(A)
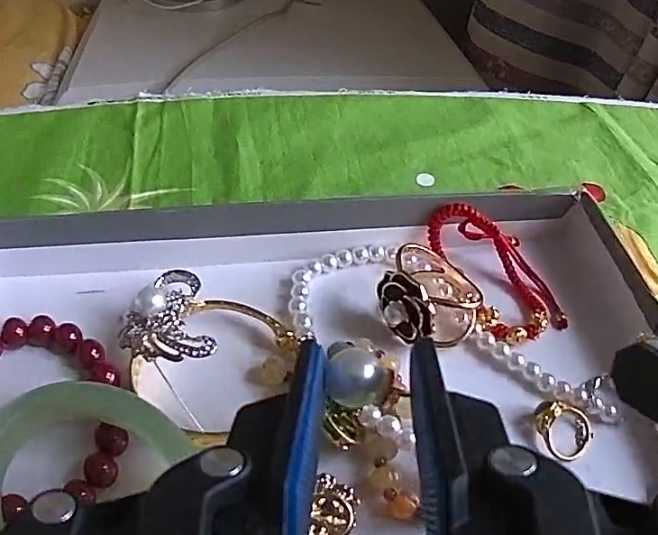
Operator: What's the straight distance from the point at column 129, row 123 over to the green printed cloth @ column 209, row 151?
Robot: Approximately 5.4 cm
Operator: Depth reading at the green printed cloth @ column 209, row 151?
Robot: Approximately 28.3 cm
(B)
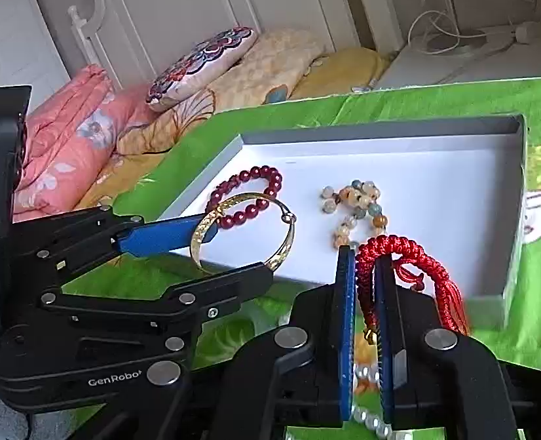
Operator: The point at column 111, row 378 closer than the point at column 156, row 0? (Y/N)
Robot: Y
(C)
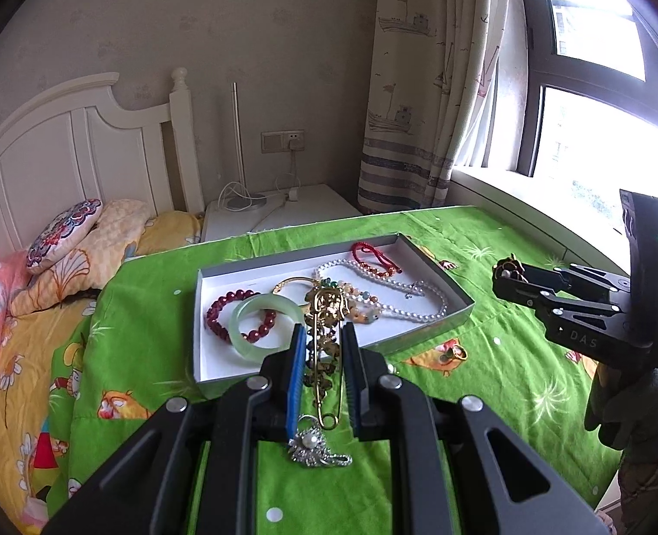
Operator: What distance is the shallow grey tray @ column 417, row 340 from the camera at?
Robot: Approximately 25.0 cm
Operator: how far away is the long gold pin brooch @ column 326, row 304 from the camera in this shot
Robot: Approximately 13.5 cm
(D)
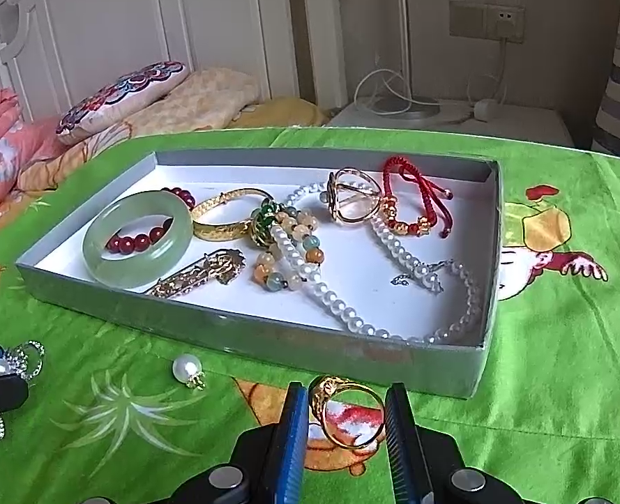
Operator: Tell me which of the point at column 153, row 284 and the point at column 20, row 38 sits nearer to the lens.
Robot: The point at column 153, row 284
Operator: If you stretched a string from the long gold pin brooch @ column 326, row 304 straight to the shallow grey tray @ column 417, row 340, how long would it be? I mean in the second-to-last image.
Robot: Approximately 15.6 cm
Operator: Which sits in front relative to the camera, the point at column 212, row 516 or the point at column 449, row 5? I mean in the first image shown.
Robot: The point at column 212, row 516
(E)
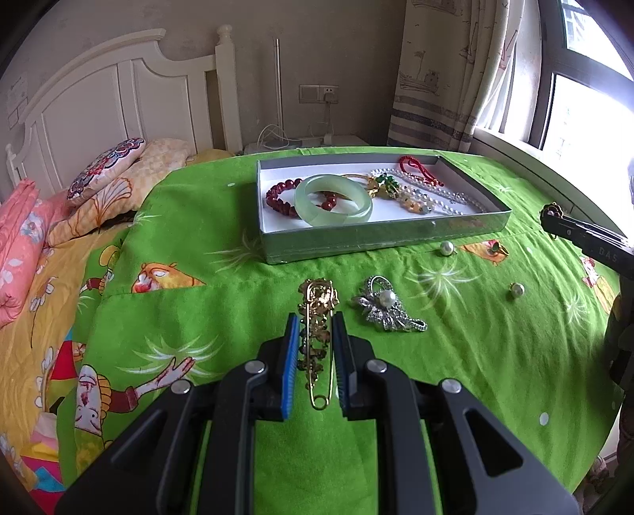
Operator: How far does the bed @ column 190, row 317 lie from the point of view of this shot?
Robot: Approximately 15.6 cm
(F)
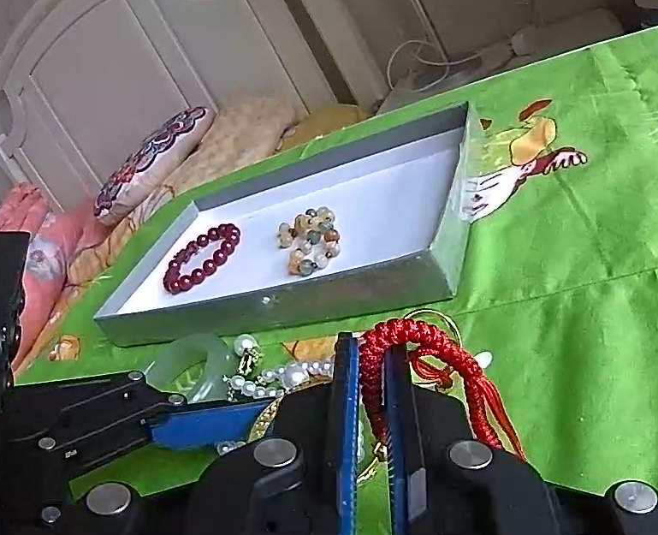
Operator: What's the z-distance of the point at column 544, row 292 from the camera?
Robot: Approximately 21.7 cm
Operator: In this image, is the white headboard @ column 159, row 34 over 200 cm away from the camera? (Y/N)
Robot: N
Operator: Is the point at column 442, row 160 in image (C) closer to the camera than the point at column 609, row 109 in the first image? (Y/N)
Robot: N
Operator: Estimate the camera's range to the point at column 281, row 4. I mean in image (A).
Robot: Approximately 75.0 cm
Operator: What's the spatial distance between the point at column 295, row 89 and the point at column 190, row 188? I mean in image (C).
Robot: Approximately 56.4 cm
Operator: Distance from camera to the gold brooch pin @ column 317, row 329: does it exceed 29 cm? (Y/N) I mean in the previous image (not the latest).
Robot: N
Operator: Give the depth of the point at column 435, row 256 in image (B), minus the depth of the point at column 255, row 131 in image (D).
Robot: -21.9 cm
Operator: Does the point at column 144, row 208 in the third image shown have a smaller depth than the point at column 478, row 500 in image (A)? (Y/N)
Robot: N
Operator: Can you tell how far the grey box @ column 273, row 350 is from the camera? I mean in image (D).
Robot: Approximately 18.0 cm
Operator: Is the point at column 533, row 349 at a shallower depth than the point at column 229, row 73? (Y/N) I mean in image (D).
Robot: Y
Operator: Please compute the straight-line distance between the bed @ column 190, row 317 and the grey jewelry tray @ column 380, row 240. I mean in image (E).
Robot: Approximately 16.5 cm
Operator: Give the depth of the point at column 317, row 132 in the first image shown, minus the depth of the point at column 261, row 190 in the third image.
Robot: -74.6 cm
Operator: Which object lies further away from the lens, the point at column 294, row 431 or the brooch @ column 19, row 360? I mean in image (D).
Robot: The brooch @ column 19, row 360
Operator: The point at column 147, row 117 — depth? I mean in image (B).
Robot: Approximately 121.4 cm
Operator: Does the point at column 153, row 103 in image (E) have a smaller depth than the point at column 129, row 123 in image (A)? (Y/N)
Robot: N
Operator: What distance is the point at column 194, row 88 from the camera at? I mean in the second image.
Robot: Approximately 100.4 cm
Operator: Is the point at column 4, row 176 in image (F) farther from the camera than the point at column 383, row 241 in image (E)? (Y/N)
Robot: Y
